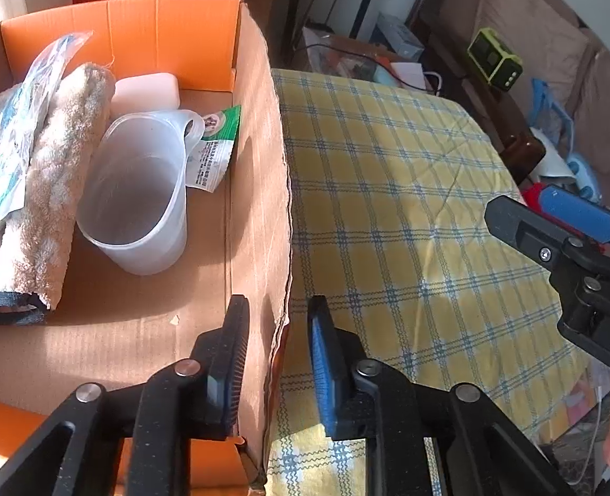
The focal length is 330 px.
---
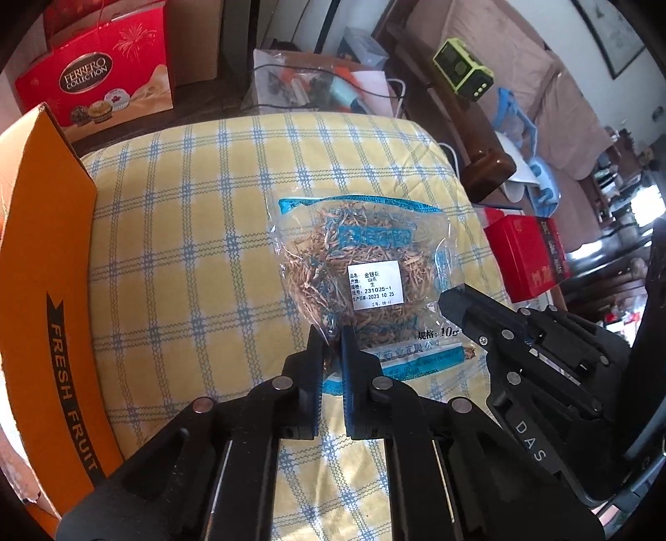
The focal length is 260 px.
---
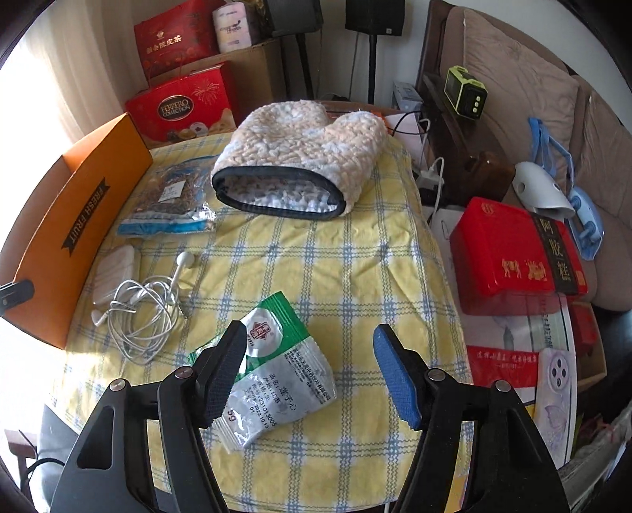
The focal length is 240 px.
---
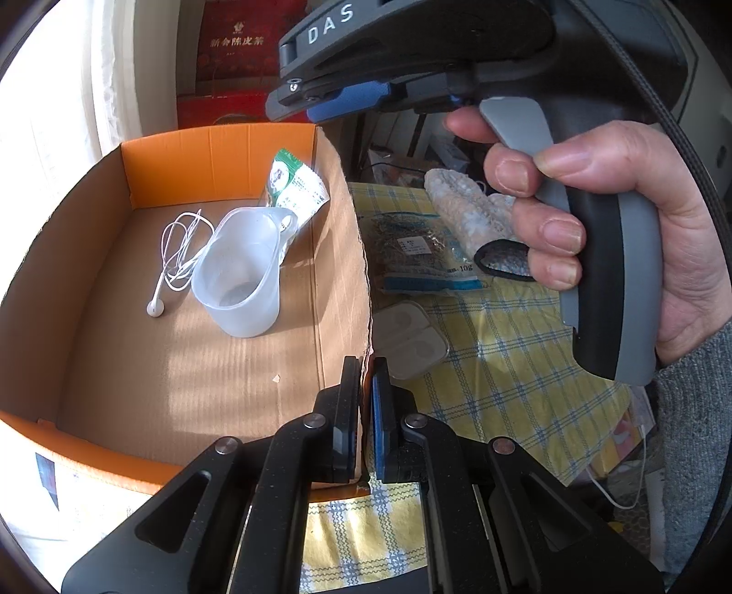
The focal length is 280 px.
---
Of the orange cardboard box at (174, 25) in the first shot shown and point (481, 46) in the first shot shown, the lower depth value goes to the orange cardboard box at (174, 25) in the first shot shown.
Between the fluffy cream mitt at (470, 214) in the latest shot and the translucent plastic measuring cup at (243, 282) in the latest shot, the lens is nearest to the translucent plastic measuring cup.
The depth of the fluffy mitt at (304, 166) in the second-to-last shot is 17.0cm.
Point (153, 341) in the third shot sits 15.1cm from the camera.
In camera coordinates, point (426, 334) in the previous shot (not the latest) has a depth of 14.3cm.
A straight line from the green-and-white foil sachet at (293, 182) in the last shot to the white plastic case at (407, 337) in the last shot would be 15.7cm long.
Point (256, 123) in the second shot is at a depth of 18.5cm.
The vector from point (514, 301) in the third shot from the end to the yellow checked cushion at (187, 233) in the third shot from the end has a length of 36.1cm.
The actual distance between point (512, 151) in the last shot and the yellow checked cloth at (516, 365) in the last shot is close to 21.4cm.
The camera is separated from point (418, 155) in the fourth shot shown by 105.4cm.
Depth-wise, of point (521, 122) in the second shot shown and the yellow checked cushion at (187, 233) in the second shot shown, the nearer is the yellow checked cushion at (187, 233) in the second shot shown.
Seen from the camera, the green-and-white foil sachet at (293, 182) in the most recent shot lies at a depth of 22.0cm.
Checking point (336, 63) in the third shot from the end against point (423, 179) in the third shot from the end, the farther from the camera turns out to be point (336, 63) in the third shot from the end.
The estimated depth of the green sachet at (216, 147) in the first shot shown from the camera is 20.7cm.
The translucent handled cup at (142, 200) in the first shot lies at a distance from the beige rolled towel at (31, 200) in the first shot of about 7.8cm.
